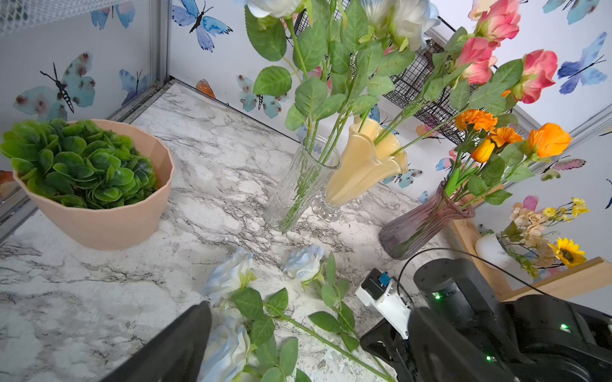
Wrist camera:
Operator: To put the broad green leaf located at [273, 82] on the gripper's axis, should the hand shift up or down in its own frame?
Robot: up
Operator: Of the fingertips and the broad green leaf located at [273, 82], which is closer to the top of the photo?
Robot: the broad green leaf located at [273, 82]
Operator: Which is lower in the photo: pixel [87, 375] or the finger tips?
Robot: pixel [87, 375]
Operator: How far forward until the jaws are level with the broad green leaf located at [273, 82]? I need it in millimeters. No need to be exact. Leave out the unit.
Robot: 237
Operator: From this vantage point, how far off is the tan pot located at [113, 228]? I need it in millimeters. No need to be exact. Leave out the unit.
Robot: 257
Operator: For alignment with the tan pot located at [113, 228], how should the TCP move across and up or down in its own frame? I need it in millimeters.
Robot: left: 235, down: 62
